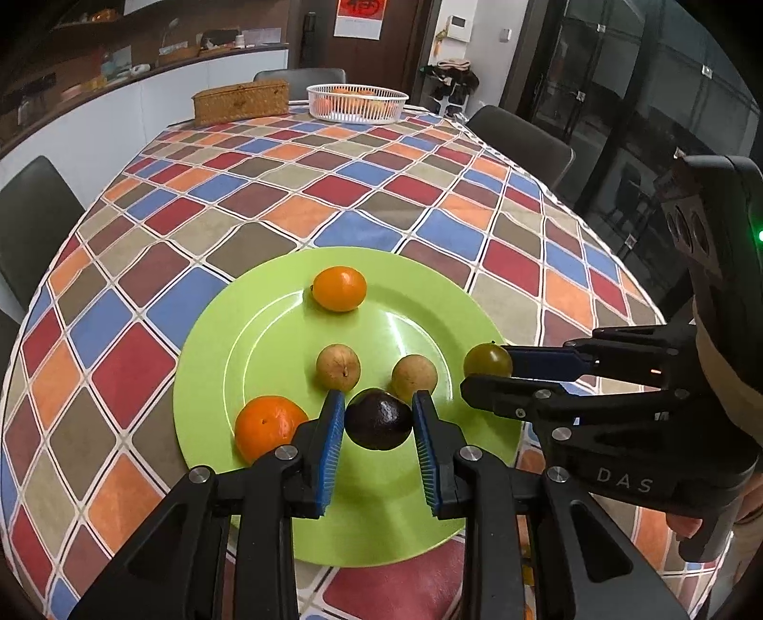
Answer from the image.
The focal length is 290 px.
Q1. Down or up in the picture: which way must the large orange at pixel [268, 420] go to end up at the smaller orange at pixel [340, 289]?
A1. up

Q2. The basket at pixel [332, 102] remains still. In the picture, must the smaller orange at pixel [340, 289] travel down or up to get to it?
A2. up

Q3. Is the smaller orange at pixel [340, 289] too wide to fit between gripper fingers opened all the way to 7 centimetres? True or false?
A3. false

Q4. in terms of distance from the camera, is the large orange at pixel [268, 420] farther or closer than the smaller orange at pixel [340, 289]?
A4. closer

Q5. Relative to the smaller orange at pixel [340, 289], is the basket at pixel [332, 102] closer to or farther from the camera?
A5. farther

